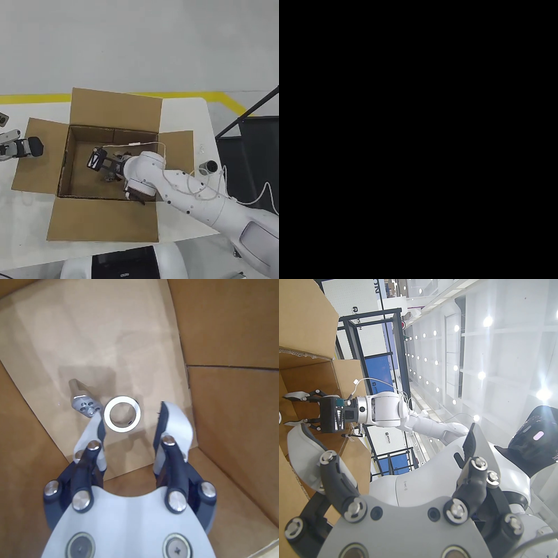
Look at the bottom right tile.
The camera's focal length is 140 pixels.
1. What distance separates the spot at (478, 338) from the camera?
~516.0 cm
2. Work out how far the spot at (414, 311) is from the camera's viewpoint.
~683.7 cm
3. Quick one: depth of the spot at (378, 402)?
~36.6 cm
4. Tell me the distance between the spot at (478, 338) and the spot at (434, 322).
~293.6 cm
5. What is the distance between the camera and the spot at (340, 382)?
~41.0 cm
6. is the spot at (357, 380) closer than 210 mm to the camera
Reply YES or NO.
NO
